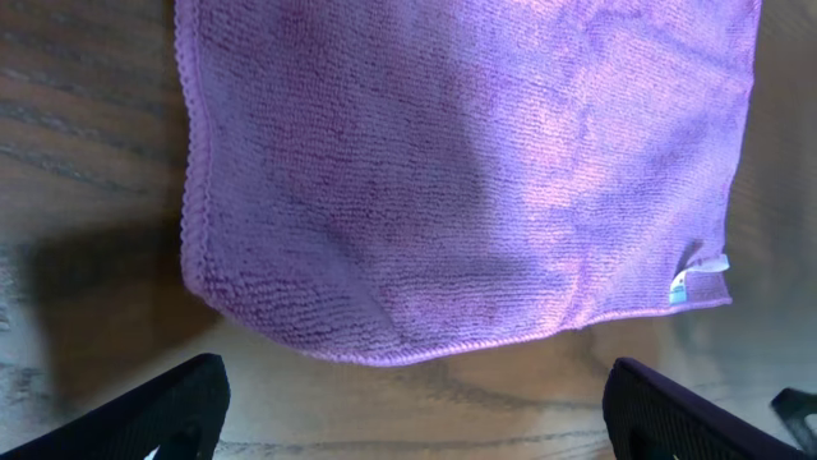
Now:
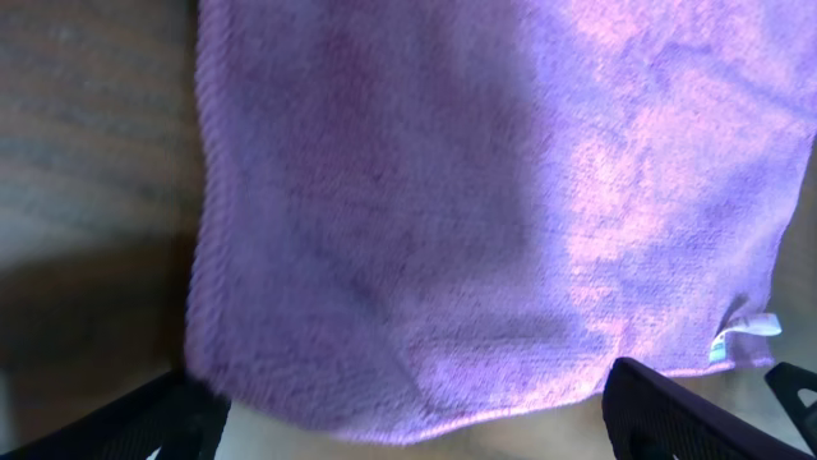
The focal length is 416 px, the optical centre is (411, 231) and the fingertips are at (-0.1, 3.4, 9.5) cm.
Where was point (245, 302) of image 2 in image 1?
[230, 231]
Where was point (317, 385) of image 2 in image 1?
[297, 302]
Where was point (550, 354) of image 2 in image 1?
[512, 290]
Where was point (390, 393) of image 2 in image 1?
[364, 317]
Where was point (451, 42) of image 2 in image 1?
[396, 14]
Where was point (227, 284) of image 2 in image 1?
[213, 213]
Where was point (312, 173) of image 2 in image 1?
[281, 130]
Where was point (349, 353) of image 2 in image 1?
[324, 281]
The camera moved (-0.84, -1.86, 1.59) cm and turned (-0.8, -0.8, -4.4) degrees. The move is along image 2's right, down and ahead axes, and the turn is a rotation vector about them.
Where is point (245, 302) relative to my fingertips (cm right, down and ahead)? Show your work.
In image 1: (230, 231)
Lens distortion: small
Without the rotation = (230, 231) rotated by (0.8, 0.8, 4.4) degrees = (238, 212)
Shift in y = 212 - 302 = -90 px
Pixels from centre = 212 - 231 = -19 px
Depth = (focal length * move down - pixels from centre * move ahead) / shift = (416 * (-1.86) - (-19) * 1.59) / (-90) = (-773.76 - (-30.21)) / (-90) = -743.55 / (-90) = 8.3 cm
Right of the camera = (x - centre x) * depth / focal length = (245 - 411) * 8.3 / 416 = -3.3 cm
Down from the camera = (y - centre y) * depth / focal length = (302 - 231) * 8.3 / 416 = 1.4 cm
Offset = (right, down, depth) - fingertips = (-3.3, 1.4, 8.3) - (-0.1, 3.4, 9.5) = (-3.2, -2.0, -1.2) cm
Between the fingers? no
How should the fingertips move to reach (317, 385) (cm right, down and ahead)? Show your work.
In image 1: (297, 302)
Lens distortion: small
Without the rotation = (297, 302) rotated by (0.8, 0.8, 4.4) degrees = (299, 287)
Shift in y = 287 - 385 = -98 px
Pixels from centre = 287 - 231 = 56 px
Depth = (focal length * move down - pixels from centre * move ahead) / shift = (416 * (-1.86) - 56 * 1.59) / (-98) = (-773.76 - 89.04) / (-98) = -862.8 / (-98) = 8.8 cm
Right of the camera = (x - centre x) * depth / focal length = (317 - 411) * 8.8 / 416 = -2.0 cm
Down from the camera = (y - centre y) * depth / focal length = (385 - 231) * 8.8 / 416 = 3.3 cm
Offset = (right, down, depth) - fingertips = (-2.0, 3.3, 8.8) - (-0.1, 3.4, 9.5) = (-1.9, -0.1, -0.7) cm
Between the fingers? yes
